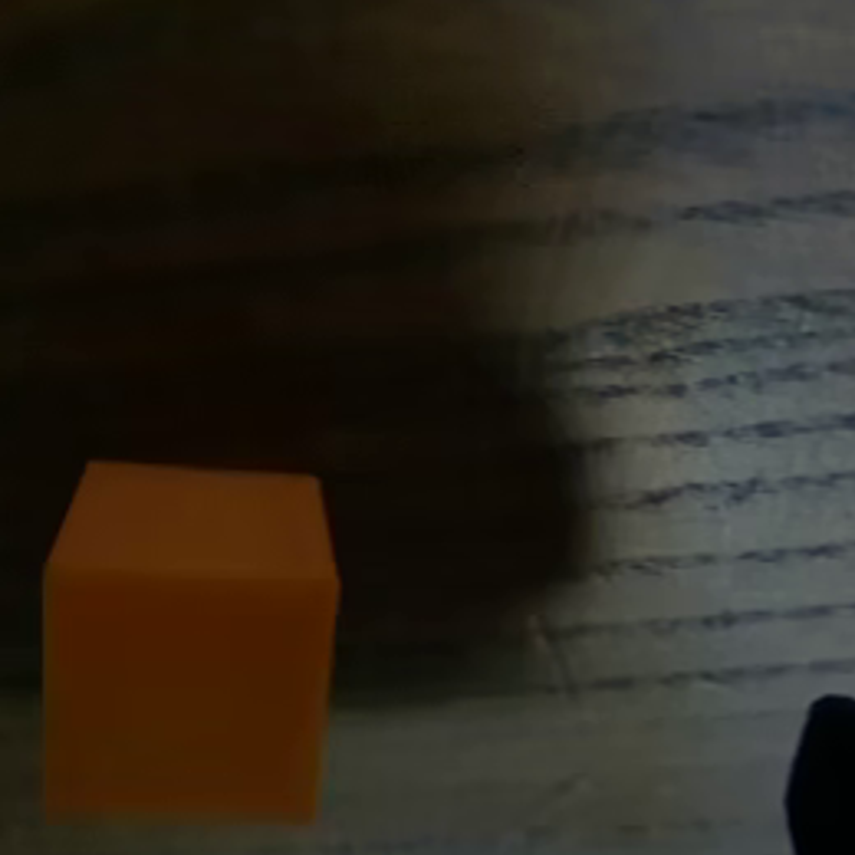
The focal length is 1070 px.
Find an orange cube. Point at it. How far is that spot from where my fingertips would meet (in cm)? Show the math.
Where the fingertips would meet: at (317, 760), depth: about 9.7 cm
Orange cube: at (189, 636), depth: about 9.4 cm
Ahead = object depth - fingertip depth = 9.4 - 9.7 = -0.3 cm
Right of the fingertips: about -1.1 cm
Down from the fingertips: about -1.2 cm
Distance = sqrt(ahead^2 + right^2 + down^2) = sqrt((-0.3)^2 + (-1.1)^2 + (-1.2)^2) = 1.7 cm
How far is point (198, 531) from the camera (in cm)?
10.2
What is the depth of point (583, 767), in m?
0.130
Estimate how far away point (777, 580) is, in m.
0.126
